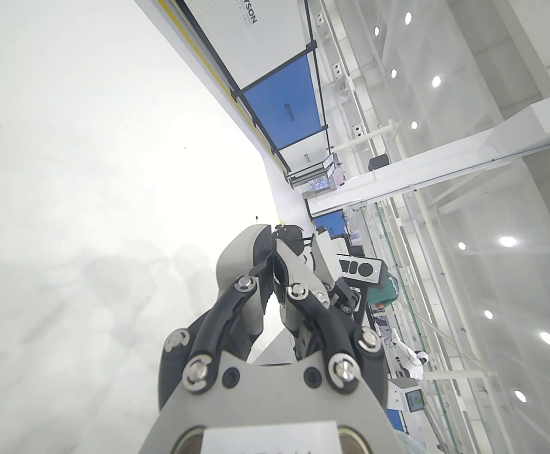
Question: Is it the surface at 456,84 or the surface at 181,358 that's closer to the camera?
A) the surface at 456,84
B) the surface at 181,358
Answer: B)

Question: Camera-to-surface at 269,145 range?
A) 0.68m
B) 3.08m
C) 1.44m
D) 6.59m
Answer: B)

Question: From where the camera stands, is the surface at 339,223 or the surface at 88,326 closer?
A) the surface at 88,326
B) the surface at 339,223
Answer: A)

Question: depth from camera for the surface at 165,158
A) 0.18m
B) 0.26m
C) 0.12m
Answer: B)

Question: How far into the scene is the surface at 423,166, counting from the camera?
A) 5.75m
B) 2.92m
C) 1.49m
Answer: B)

